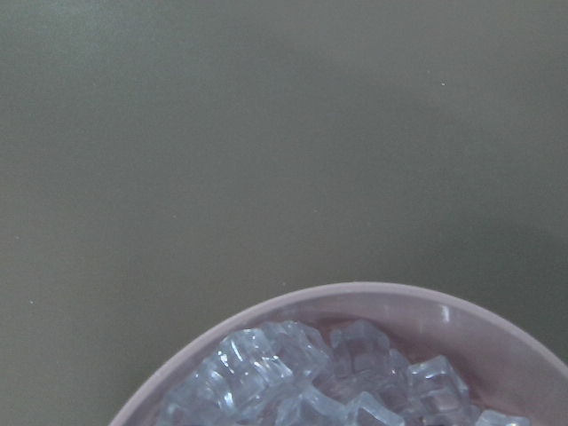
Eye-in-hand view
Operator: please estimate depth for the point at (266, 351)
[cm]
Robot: 16.1 cm
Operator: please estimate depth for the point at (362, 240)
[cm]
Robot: 24.7 cm
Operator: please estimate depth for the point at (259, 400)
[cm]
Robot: 16.0 cm
